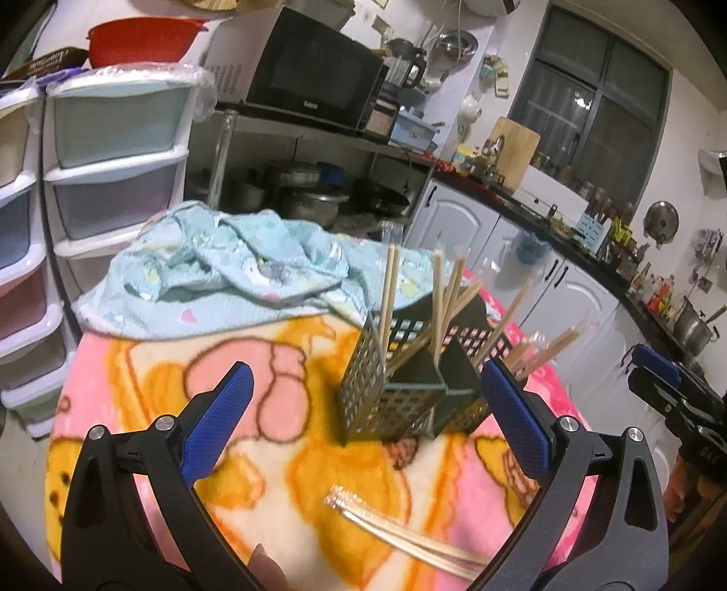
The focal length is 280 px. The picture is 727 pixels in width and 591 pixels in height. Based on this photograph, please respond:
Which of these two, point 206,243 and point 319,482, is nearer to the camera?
point 319,482

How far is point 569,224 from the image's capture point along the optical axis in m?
1.468

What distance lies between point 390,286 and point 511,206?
1.409 m

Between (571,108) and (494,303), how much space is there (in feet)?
6.390

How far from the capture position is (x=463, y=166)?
169.6 cm

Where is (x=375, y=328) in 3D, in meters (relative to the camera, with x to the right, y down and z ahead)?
(0.010, 0.031, 0.229)

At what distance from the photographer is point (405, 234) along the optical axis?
5.172 feet

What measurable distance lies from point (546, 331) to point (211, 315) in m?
1.553

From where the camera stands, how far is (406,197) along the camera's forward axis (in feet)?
4.928

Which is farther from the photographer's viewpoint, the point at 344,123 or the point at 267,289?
the point at 344,123

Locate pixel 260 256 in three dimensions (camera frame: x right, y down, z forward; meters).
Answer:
(-0.159, -0.051, 0.411)

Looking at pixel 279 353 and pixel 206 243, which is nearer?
pixel 279 353

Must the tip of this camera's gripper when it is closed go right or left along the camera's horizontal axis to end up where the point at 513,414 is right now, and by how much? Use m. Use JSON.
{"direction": "right", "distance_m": 0.052}

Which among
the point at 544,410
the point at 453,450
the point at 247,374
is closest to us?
the point at 544,410

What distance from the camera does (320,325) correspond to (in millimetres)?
384

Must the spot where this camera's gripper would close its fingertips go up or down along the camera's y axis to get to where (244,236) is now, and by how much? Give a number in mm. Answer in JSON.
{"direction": "up", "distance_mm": 122}

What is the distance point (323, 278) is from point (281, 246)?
98mm

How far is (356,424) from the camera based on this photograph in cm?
23.7

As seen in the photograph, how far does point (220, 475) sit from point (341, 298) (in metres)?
0.298

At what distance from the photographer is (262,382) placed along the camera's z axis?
0.914ft

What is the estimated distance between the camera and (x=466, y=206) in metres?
1.356

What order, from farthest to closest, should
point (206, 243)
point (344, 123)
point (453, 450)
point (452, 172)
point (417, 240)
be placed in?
point (417, 240) > point (452, 172) > point (344, 123) > point (206, 243) > point (453, 450)

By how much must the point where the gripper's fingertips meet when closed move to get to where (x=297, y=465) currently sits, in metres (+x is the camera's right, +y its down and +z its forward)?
(-0.060, 0.128, 0.087)

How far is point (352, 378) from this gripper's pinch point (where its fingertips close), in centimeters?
13.9

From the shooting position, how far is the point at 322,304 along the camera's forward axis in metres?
0.407

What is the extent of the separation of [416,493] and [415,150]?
4.509 feet

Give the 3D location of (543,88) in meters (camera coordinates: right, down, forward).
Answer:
(1.360, -1.515, 1.367)
